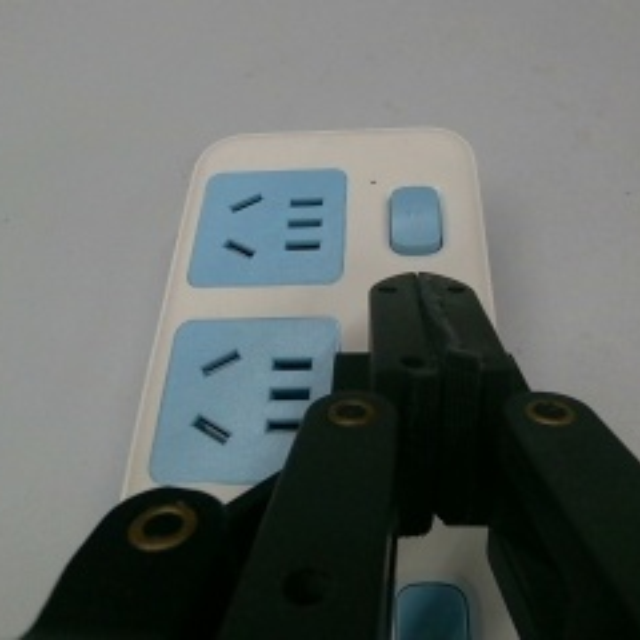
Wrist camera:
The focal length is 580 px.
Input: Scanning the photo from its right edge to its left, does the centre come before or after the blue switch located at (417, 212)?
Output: after
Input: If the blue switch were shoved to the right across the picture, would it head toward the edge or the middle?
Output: the edge
